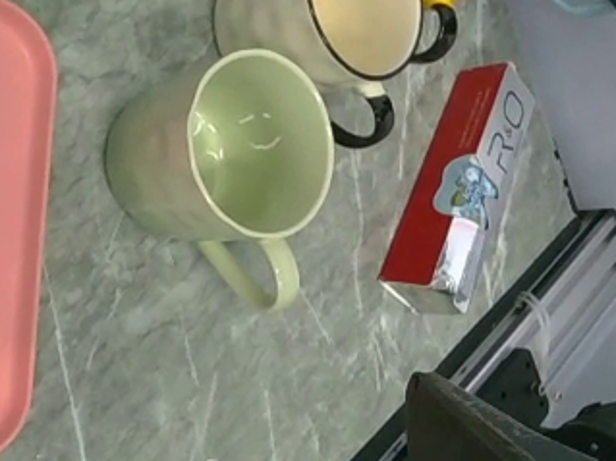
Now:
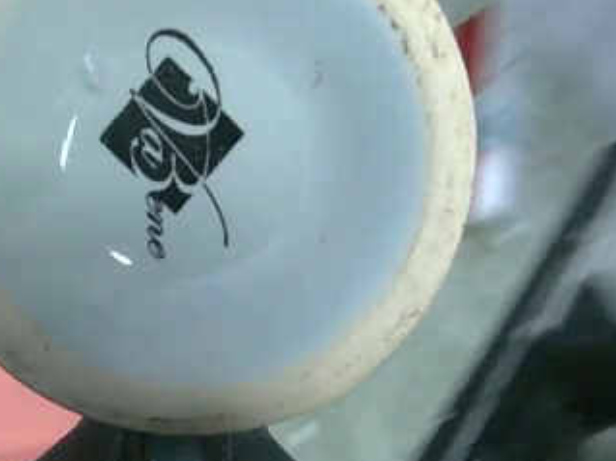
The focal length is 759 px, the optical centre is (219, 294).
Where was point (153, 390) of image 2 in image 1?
moved
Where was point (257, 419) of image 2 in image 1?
moved
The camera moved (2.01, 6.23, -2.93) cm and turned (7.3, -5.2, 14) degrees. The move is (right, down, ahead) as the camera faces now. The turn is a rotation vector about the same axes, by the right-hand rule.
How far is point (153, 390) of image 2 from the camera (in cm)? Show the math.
Same point in image 1: it moved, so can't triangulate
Depth ≈ 9.6 cm
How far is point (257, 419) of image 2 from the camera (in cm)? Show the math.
Same point in image 1: it moved, so can't triangulate
Depth ≈ 9.6 cm
